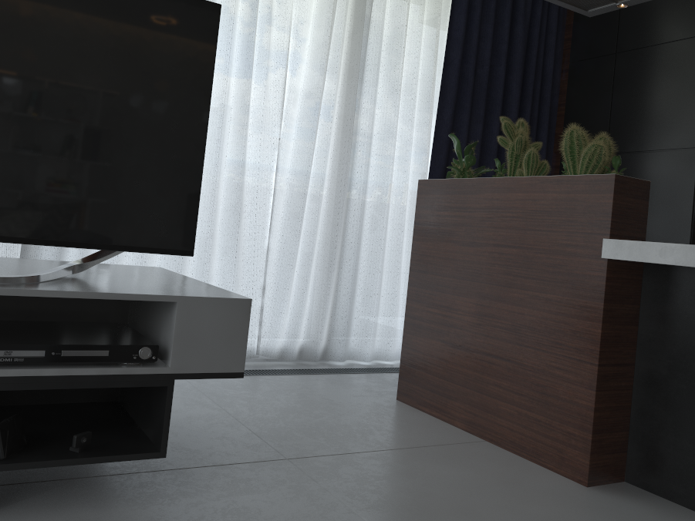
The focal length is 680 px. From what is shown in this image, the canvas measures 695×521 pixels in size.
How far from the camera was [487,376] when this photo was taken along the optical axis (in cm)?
252

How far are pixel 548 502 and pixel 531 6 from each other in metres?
3.14

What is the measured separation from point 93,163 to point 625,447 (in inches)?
71.1

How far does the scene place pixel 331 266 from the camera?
3589mm

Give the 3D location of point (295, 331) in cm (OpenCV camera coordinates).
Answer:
(-27, 36, 354)

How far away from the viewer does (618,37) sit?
3.91 meters

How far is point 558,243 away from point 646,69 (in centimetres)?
205

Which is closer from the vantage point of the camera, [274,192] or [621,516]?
[621,516]

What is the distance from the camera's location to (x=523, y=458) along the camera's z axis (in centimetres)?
234

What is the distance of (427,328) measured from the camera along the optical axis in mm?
2846

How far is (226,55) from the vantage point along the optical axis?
3220 mm

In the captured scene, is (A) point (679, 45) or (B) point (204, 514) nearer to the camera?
(B) point (204, 514)

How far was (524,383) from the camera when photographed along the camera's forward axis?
2364 millimetres

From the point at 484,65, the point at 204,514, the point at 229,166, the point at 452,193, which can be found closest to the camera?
the point at 204,514

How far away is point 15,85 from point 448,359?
1812 mm

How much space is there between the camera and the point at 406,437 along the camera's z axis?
245cm

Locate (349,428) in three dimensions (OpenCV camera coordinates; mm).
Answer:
(9, 601, 2501)

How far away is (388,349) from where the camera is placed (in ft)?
12.6

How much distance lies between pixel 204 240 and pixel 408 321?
1.05 metres

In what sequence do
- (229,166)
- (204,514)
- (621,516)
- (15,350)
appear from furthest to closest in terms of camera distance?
(229,166) → (621,516) → (204,514) → (15,350)

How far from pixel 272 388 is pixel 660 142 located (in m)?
2.44

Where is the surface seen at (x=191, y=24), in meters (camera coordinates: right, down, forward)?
(-0.42, -0.64, 1.82)
